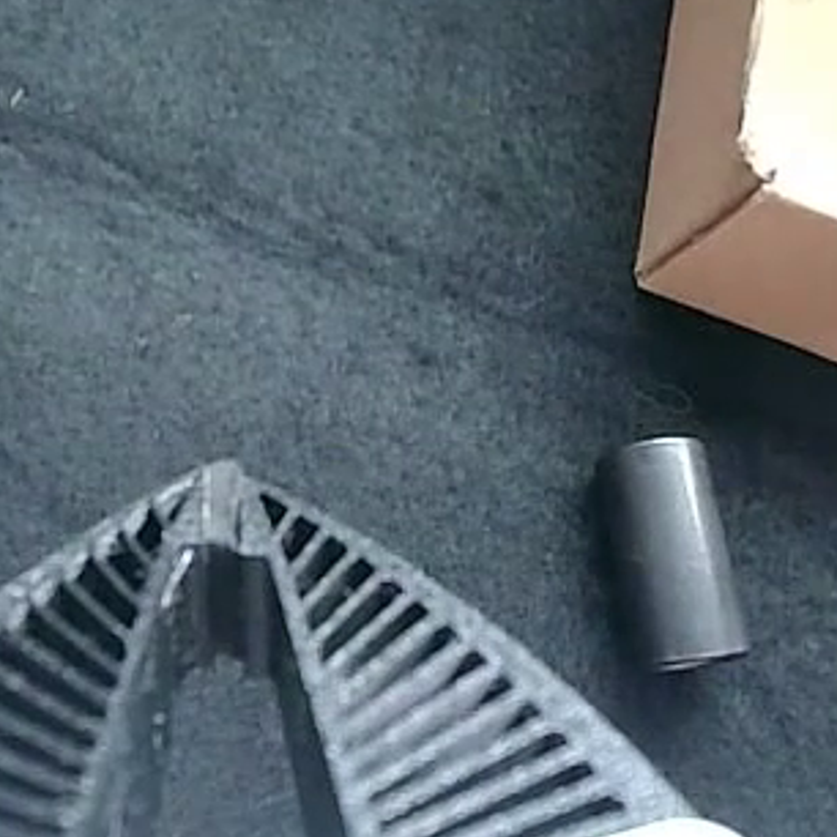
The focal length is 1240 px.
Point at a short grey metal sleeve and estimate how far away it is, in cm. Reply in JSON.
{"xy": [676, 600], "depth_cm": 18.1}
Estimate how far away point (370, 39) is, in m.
0.217
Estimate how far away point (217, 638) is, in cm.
11.6
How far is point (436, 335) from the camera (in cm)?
19.7
